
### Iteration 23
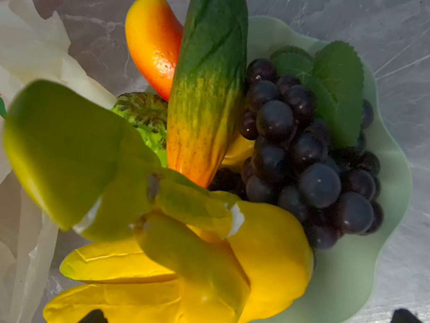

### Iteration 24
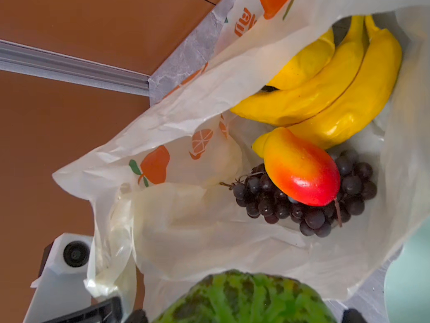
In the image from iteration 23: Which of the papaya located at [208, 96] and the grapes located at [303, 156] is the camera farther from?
the papaya
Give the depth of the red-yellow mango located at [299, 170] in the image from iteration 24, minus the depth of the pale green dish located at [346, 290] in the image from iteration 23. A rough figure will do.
7cm
